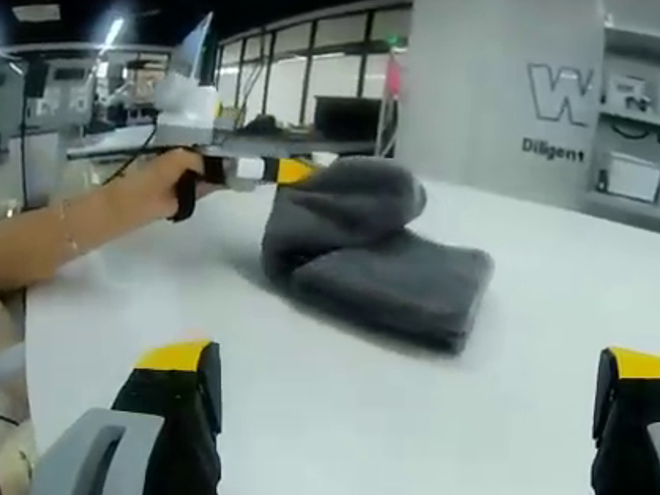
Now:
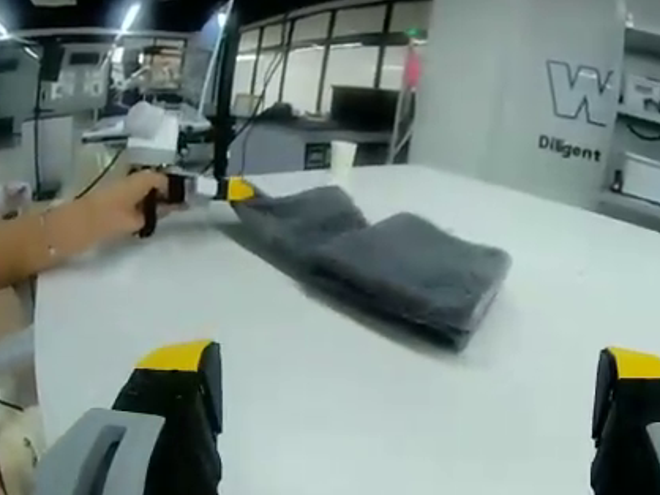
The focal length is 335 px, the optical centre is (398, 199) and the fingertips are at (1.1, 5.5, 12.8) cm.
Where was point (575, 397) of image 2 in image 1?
[569, 397]
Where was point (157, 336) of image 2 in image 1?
[151, 342]
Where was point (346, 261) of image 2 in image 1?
[336, 273]
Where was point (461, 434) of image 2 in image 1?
[457, 436]
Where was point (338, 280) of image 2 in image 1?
[329, 293]
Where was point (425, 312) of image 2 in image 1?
[418, 317]
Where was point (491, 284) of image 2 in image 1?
[478, 287]
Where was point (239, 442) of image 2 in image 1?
[237, 452]
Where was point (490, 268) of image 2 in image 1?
[475, 270]
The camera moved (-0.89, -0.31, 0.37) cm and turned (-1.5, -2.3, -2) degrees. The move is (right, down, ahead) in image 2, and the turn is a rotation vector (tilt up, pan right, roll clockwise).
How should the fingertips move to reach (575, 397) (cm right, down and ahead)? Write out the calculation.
Same point in image 1: (569, 397)
Lens distortion: too large to triangulate
Estimated depth: about 20.7 cm
Right of the camera: about 14.3 cm
Down from the camera: about 16.0 cm
From the fingertips = (right, down, depth) - fingertips = (14.3, 16.0, 20.7) - (1.1, 5.5, 12.8) = (13.2, 10.5, 7.9) cm
Would the fingertips close on that exact spot? no
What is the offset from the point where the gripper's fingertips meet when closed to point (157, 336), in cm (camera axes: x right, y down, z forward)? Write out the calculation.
Same point in image 1: (151, 342)
Lens distortion: too large to triangulate
Estimated depth: about 20.2 cm
Right of the camera: about -19.5 cm
Down from the camera: about 11.1 cm
From the fingertips = (right, down, depth) - fingertips = (-19.5, 11.1, 20.2) - (1.1, 5.5, 12.8) = (-20.6, 5.6, 7.4) cm
Would the fingertips close on that exact spot? no
